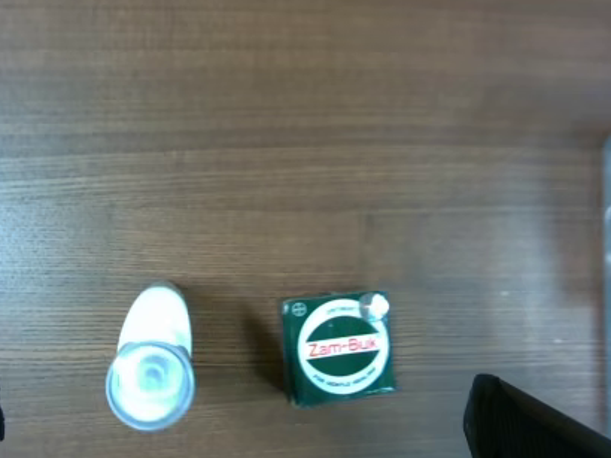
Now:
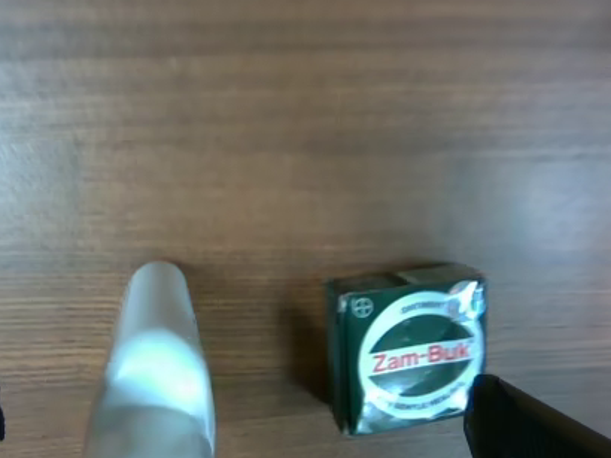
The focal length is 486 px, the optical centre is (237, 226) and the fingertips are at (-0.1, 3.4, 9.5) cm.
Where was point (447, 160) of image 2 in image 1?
[359, 216]
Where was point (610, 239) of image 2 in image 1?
[483, 271]
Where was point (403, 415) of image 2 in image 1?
[334, 390]
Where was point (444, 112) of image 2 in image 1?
[354, 184]
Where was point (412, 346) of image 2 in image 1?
[336, 338]
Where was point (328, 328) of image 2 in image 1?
[280, 332]
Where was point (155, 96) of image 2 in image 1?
[163, 175]
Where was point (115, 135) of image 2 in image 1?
[136, 200]
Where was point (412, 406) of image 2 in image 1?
[339, 384]
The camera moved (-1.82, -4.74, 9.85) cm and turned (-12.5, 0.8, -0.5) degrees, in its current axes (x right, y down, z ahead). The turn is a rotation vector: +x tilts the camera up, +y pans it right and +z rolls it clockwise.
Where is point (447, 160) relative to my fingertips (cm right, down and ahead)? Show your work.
In image 1: (359, 216)
Lens distortion: small
Corrected for the turn = (359, 216) rotated by (12.5, -0.8, 0.5) degrees = (356, 109)
Parallax in x = 356 - 447 = -91 px
Pixels from centre = 356 - 237 = 119 px
Depth = (focal length · move right - pixels from centre · move ahead) / parallax = (486 · (-1.82) - 119 · 9.85) / (-91) = (-884.52 - 1172.15) / (-91) = -2056.67 / (-91) = 22.6 cm
Right of the camera = (x - centre x) · depth / focal length = (447 - 237) · 22.6 / 486 = 9.8 cm
Down from the camera = (y - centre y) · depth / focal length = (160 - 226) · 22.6 / 486 = -3.1 cm
Offset = (right, down, depth) - fingertips = (9.8, -3.1, 22.6) - (-0.1, 3.4, 9.5) = (9.9, -6.5, 13.1) cm
Is that point where the fingertips would close? no
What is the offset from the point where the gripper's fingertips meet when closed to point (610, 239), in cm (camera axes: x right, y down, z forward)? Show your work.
In image 1: (483, 271)
Lens distortion: small
Corrected for the turn = (483, 271) rotated by (12.5, -0.8, 0.5) degrees = (475, 167)
Parallax in x = 475 - 610 = -135 px
Pixels from centre = 475 - 237 = 238 px
Depth = (focal length · move right - pixels from centre · move ahead) / parallax = (486 · (-1.82) - 238 · 9.85) / (-135) = (-884.52 - 2344.3) / (-135) = -3228.82 / (-135) = 23.9 cm
Right of the camera ≈ 18.6 cm
Down from the camera ≈ 0.6 cm
Offset = (right, down, depth) - fingertips = (18.6, 0.6, 23.9) - (-0.1, 3.4, 9.5) = (18.7, -2.8, 14.4) cm
Is that point where the fingertips would close? no
